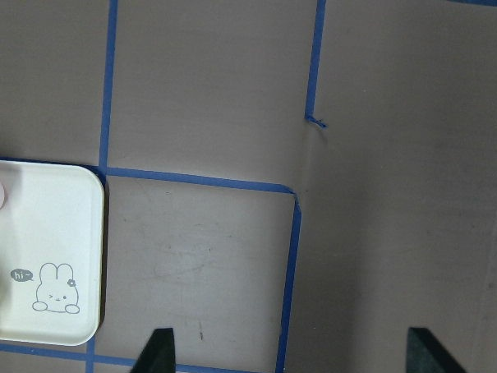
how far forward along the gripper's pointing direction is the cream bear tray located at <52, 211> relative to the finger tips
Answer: Around 0.307 m forward.
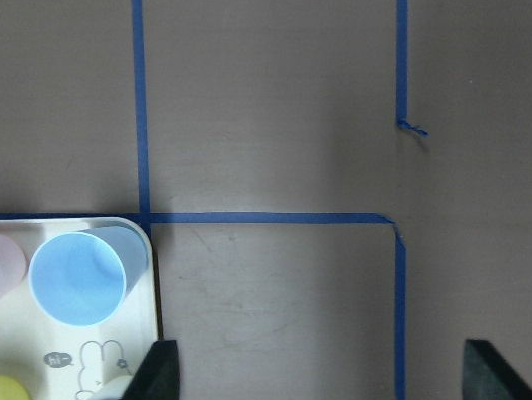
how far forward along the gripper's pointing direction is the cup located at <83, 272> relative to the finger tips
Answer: Around 0.241 m forward.
